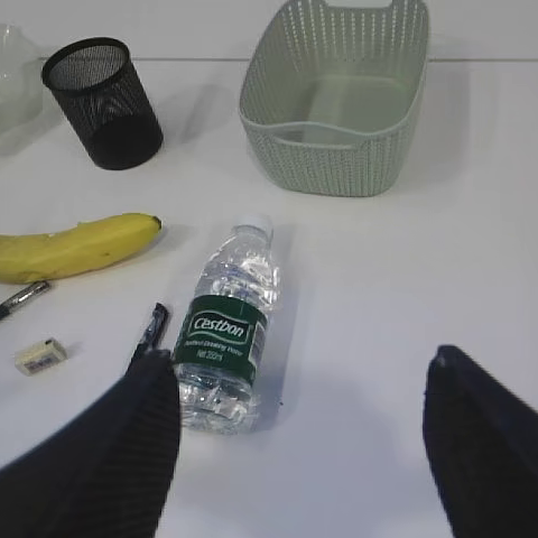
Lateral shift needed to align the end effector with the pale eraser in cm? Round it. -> Left: 19 cm.
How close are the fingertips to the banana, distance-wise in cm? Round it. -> Approx. 41 cm.
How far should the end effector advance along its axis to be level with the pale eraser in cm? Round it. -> Approx. 26 cm.
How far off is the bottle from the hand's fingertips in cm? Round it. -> Approx. 26 cm.
